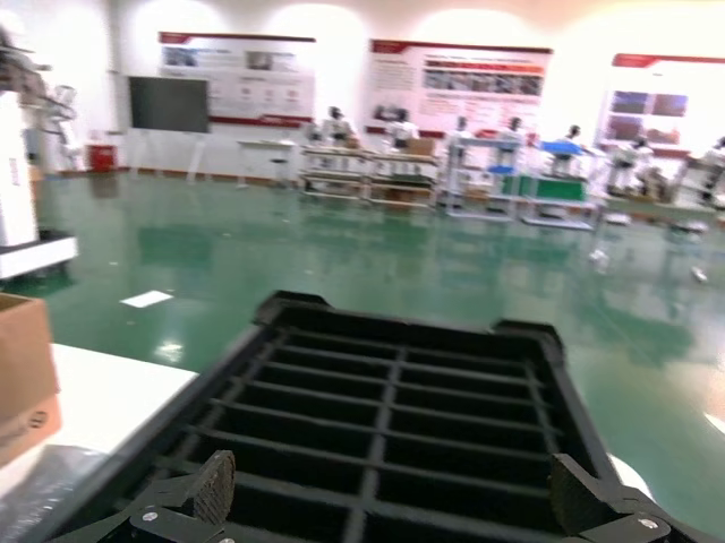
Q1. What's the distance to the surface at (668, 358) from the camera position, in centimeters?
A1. Approx. 248.4 cm

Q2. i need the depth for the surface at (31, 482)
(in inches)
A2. Approx. 15.8 in

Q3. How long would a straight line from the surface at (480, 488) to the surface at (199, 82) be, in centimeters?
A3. Approx. 675.1 cm

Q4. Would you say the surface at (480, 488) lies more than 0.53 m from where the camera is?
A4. No

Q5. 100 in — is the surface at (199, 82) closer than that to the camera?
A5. No

